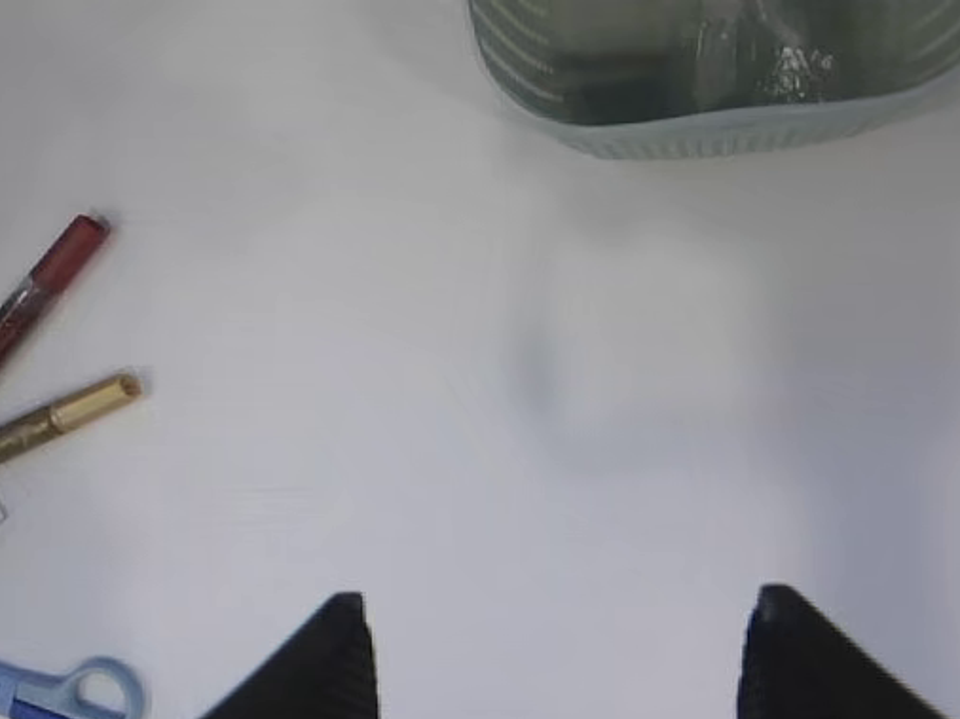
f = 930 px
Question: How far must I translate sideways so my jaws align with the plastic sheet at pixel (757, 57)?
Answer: Right by 7.5 centimeters.

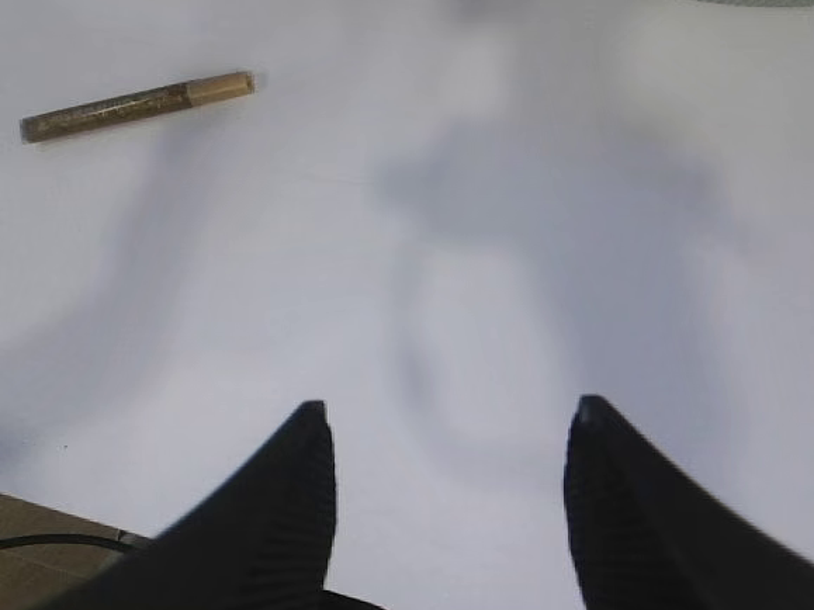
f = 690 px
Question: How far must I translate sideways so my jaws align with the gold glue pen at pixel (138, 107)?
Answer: Left by 16.0 centimeters.

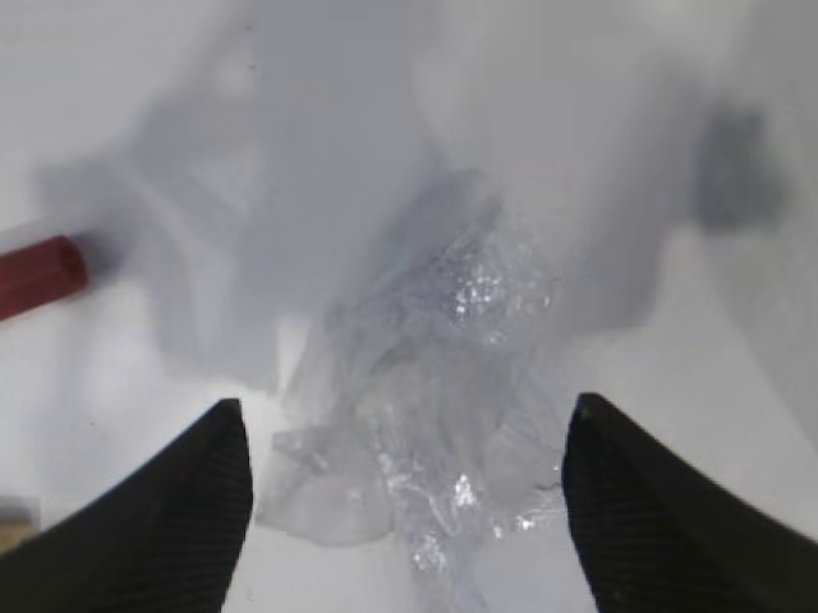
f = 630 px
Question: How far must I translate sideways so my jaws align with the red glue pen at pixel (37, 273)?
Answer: Left by 6.9 centimeters.

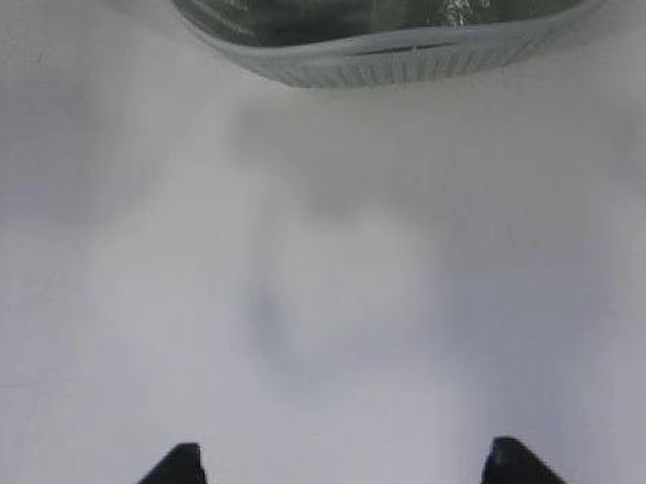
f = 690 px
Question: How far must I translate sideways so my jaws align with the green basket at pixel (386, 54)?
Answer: Right by 1.7 centimeters.

